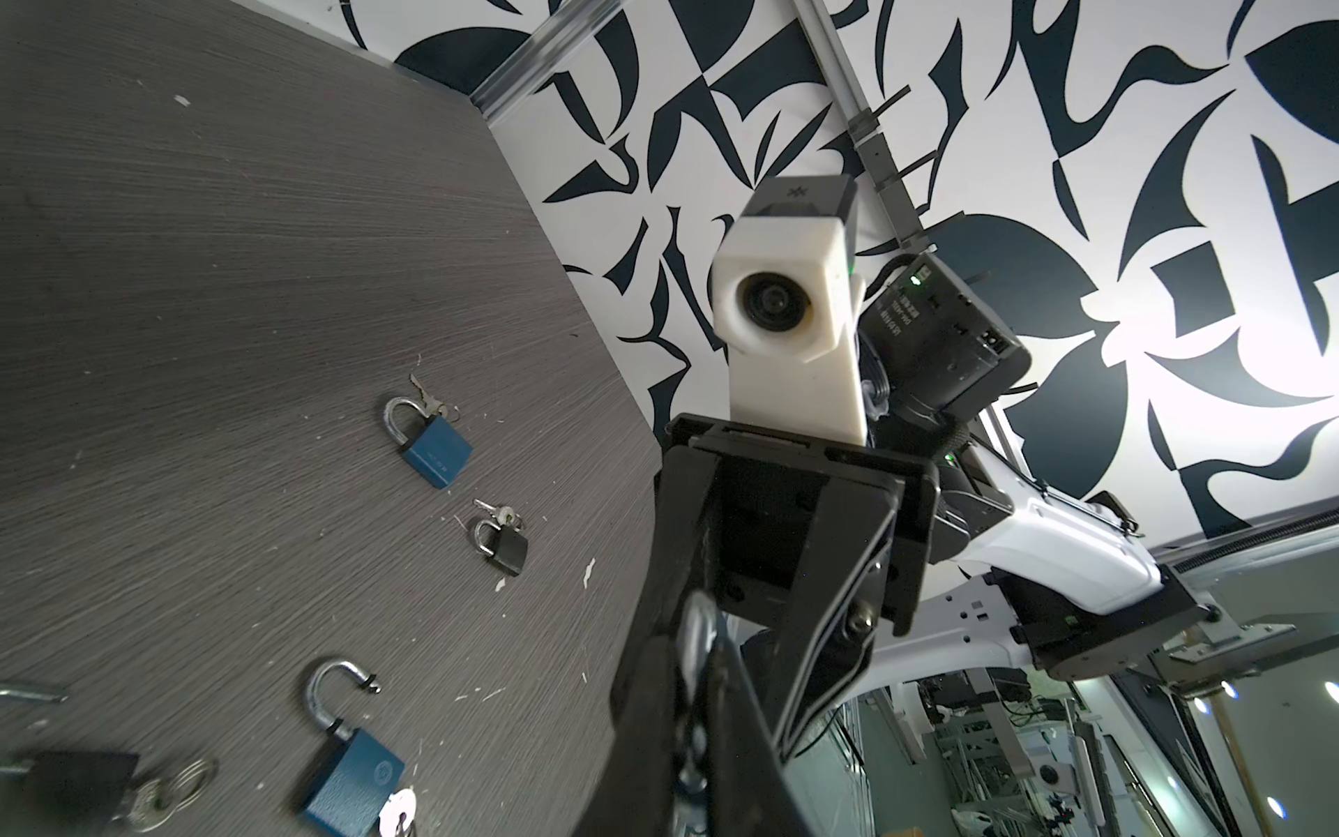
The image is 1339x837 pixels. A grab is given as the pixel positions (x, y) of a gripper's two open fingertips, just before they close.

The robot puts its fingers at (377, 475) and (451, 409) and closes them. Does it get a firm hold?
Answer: Yes

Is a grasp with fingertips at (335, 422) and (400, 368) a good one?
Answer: No

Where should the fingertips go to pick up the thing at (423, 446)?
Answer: [[391, 485], [441, 400]]

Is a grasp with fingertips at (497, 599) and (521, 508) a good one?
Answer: Yes

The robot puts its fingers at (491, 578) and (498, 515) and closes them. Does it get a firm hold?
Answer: Yes

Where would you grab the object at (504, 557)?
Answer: [[488, 580], [502, 512]]

